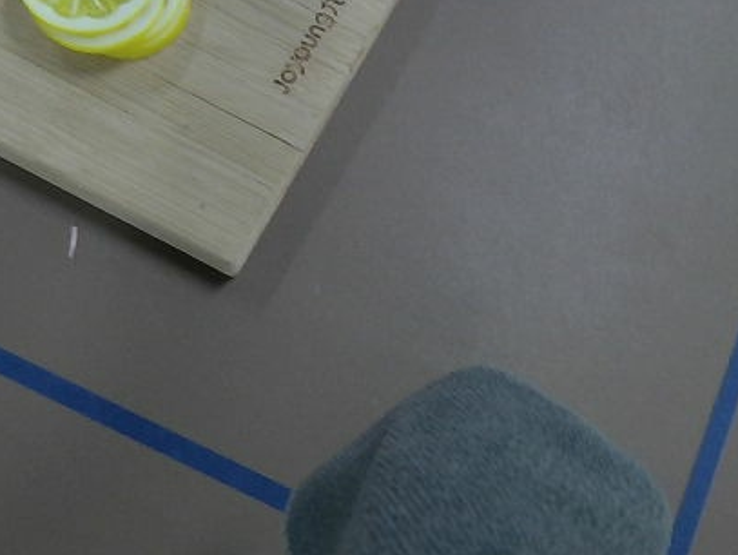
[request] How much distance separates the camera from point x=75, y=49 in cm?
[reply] Roughly 36.8 centimetres.
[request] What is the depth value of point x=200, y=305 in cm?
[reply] 37.2 centimetres from the camera.
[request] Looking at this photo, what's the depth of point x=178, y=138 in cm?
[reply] It's roughly 37.5 centimetres from the lens.
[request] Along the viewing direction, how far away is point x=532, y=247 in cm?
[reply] Its depth is about 40.1 centimetres.
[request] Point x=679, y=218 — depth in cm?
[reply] Depth: 41.6 centimetres.
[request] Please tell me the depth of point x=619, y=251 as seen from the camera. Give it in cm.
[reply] Close to 40.7 centimetres.
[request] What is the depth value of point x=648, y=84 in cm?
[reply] It's 43.4 centimetres away.
